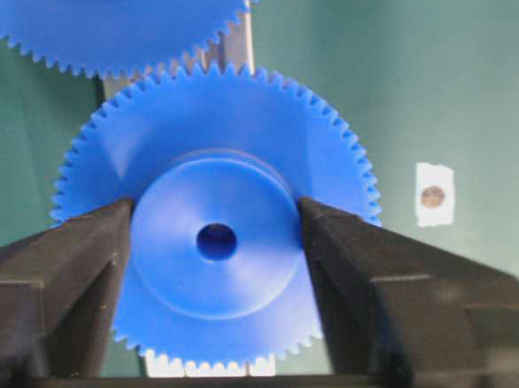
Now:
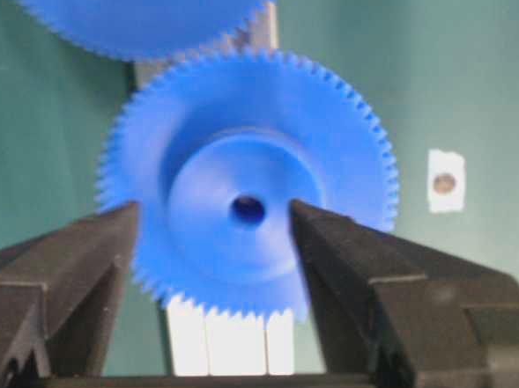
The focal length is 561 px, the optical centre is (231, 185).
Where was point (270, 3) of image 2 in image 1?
[244, 15]
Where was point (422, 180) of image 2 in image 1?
[409, 195]
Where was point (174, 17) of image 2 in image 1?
[140, 31]
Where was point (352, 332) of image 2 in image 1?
on the gripper
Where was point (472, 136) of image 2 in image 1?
[461, 148]
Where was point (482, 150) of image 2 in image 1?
[471, 162]
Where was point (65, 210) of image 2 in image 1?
[36, 231]
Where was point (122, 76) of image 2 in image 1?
[92, 91]
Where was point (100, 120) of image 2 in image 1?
[69, 136]
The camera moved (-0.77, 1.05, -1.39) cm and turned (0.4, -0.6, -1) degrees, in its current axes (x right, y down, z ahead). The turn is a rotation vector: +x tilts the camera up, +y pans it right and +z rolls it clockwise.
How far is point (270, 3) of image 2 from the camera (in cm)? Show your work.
In image 1: (244, 15)
Lens distortion: small
Without the rotation = (244, 15) rotated by (-0.4, 0.6, 1) degrees = (253, 20)
Disparity in x = 253 - 270 = -17 px
Pixels from centre = 253 - 231 = 22 px
Depth = (focal length * move right - pixels from centre * move ahead) / disparity = (561 * (-0.77) - 22 * (-1.39)) / (-17) = (-431.97 - (-30.58)) / (-17) = -401.39 / (-17) = 23.6 cm
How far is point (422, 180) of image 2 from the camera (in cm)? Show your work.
In image 1: (409, 195)
Lens distortion: small
Without the rotation = (409, 195) rotated by (-0.4, 0.6, 1) degrees = (415, 202)
Disparity in y = 202 - 180 = 22 px
Pixels from centre = 202 - 185 = 17 px
Depth = (focal length * move down - pixels from centre * move ahead) / disparity = (561 * 1.05 - 17 * (-1.39)) / 22 = (589.05 - (-23.63)) / 22 = 612.68 / 22 = 27.8 cm
